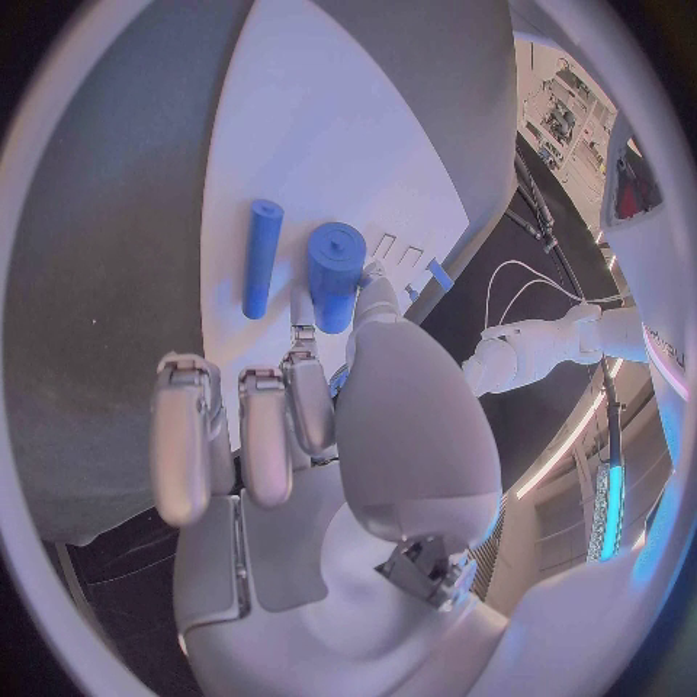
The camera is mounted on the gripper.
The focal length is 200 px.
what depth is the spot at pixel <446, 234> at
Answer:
That's 246 mm.
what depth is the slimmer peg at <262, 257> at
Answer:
That's 77 mm.
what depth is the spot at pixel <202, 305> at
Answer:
That's 85 mm.
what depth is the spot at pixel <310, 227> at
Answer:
That's 100 mm.
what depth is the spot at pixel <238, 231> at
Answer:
That's 74 mm.
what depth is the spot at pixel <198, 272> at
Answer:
That's 76 mm.
